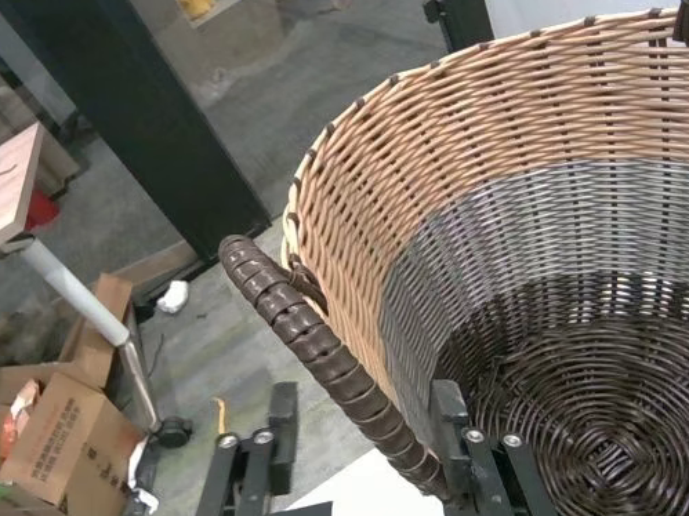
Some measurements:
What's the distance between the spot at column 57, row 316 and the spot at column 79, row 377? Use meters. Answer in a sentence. distance from the spot at column 57, row 316 to the spot at column 79, row 377 is roughly 0.76m
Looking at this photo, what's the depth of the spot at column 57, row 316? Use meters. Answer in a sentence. Seen from the camera, the spot at column 57, row 316 lies at a depth of 1.97m.
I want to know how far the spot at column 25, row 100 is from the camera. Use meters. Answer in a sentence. The camera is separated from the spot at column 25, row 100 by 1.57m.
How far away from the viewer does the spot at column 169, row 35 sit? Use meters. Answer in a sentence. The estimated depth of the spot at column 169, row 35 from the camera is 1.60m.
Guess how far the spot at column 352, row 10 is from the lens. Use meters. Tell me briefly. The depth of the spot at column 352, row 10 is 1.84m.
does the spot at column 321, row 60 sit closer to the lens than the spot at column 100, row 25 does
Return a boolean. false
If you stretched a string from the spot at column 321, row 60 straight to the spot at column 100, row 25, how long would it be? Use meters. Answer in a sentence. As the crow flies, the spot at column 321, row 60 to the spot at column 100, row 25 is 0.72m.
